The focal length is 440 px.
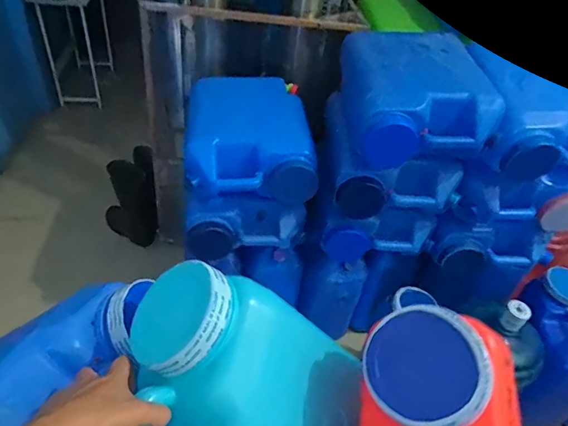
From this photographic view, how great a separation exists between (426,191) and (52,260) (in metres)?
1.29

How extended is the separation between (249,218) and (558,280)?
930 millimetres

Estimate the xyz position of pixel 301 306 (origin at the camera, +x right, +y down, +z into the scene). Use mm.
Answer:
(55, 290, 1359)

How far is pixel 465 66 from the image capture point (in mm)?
1042

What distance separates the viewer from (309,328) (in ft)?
1.82

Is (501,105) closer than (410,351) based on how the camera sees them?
No

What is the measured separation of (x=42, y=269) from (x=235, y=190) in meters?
0.91

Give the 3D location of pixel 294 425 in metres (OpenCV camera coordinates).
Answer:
(0.012, 0.231, 0.476)

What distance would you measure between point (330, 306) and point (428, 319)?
0.90 metres

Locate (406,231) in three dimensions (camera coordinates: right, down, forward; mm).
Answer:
(329, 50, 1174)

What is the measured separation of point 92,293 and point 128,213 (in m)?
1.28

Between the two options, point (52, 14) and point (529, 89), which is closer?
point (529, 89)

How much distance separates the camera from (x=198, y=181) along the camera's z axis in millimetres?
1067

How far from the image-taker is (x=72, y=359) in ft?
1.69

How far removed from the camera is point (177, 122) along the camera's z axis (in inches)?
61.79

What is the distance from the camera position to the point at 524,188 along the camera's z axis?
1088 mm

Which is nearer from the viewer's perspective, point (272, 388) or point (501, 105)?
point (272, 388)

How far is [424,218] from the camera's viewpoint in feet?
3.74

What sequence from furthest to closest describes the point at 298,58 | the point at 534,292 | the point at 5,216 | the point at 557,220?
the point at 5,216, the point at 298,58, the point at 534,292, the point at 557,220

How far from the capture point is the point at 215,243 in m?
1.18

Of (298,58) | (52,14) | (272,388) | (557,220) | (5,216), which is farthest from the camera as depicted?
(52,14)

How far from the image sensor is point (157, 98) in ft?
4.81

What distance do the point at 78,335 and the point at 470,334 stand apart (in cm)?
44.7
